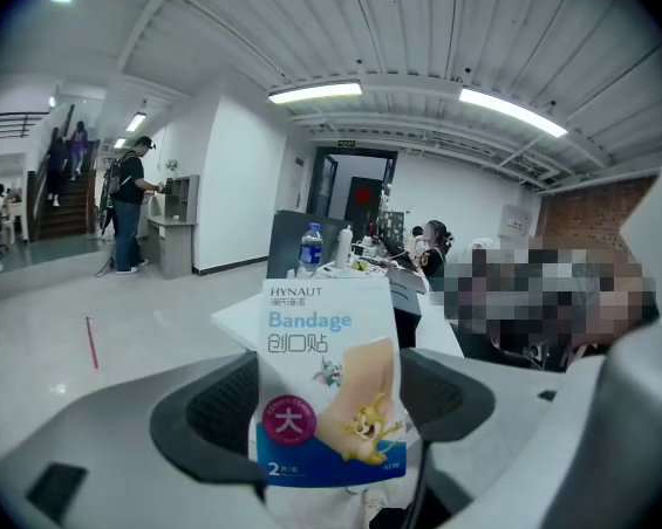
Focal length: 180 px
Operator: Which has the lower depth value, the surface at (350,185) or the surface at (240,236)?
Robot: surface at (240,236)
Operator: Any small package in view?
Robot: Yes.
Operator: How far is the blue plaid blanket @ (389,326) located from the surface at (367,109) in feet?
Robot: No blue plaid blanket in this image.
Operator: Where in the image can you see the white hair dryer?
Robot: Not found.
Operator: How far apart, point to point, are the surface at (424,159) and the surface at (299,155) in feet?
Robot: 8.4
